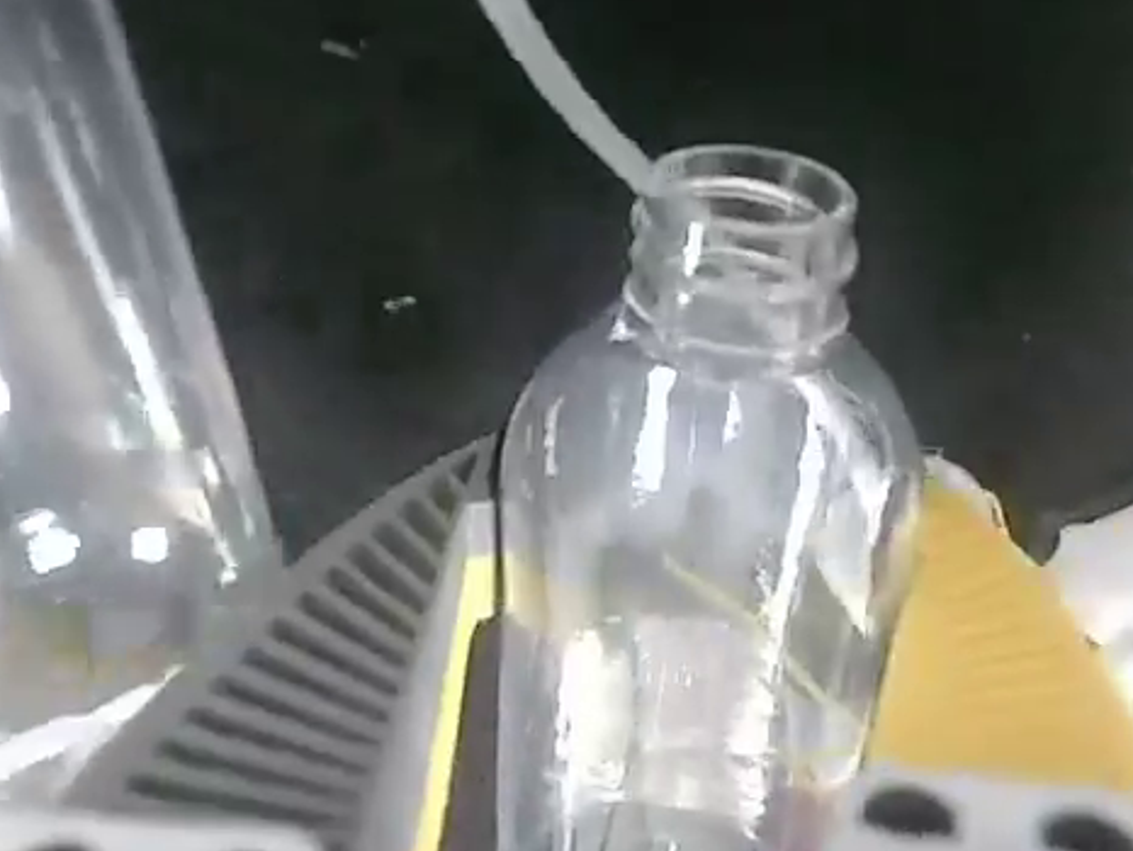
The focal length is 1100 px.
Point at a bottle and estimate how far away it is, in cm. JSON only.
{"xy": [711, 460], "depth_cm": 10.3}
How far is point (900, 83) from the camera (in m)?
0.127
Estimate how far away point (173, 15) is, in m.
0.109
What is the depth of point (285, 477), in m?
0.142
